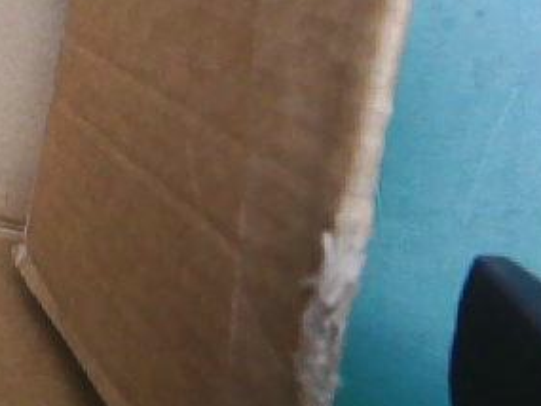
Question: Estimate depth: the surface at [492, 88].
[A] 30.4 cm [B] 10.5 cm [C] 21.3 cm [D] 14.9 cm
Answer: [C] 21.3 cm

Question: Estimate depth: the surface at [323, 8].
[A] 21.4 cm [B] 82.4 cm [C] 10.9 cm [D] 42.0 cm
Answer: [C] 10.9 cm

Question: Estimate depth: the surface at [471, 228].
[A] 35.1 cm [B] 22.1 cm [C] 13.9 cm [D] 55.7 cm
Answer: [B] 22.1 cm

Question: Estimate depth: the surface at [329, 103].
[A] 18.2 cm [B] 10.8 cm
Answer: [B] 10.8 cm

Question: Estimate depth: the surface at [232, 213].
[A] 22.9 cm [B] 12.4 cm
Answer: [B] 12.4 cm

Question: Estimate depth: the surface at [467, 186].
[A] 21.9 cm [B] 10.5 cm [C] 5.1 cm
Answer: [A] 21.9 cm

